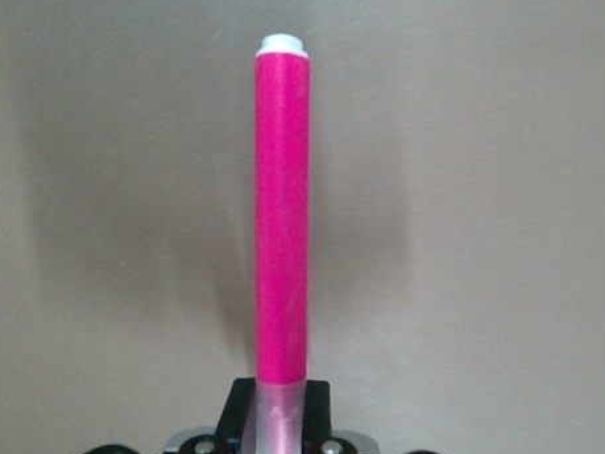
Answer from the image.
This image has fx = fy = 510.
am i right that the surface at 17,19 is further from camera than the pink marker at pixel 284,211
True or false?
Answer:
true
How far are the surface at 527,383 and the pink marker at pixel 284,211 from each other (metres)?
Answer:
around 0.120 metres
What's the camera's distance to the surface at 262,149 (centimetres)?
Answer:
around 13.7 centimetres
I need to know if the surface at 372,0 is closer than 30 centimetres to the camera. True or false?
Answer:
true
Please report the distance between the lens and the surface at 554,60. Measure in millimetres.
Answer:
around 179 millimetres
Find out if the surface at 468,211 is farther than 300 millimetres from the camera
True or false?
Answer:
false
